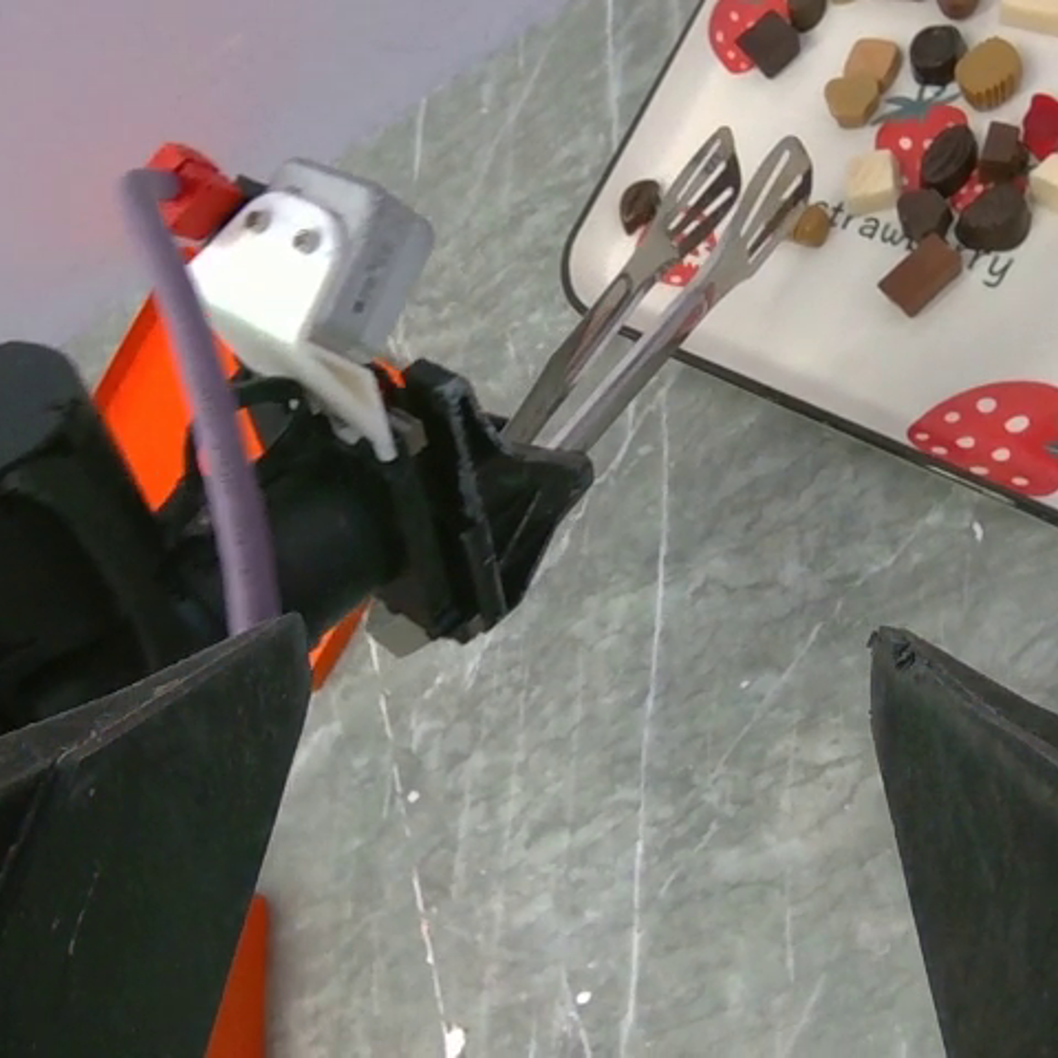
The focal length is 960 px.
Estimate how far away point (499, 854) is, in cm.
50.2
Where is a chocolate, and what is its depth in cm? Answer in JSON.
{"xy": [946, 166], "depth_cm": 46.1}
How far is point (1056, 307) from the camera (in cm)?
43.6
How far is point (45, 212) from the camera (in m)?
0.664
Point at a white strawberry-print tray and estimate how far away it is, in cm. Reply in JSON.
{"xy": [1006, 386], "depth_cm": 43.8}
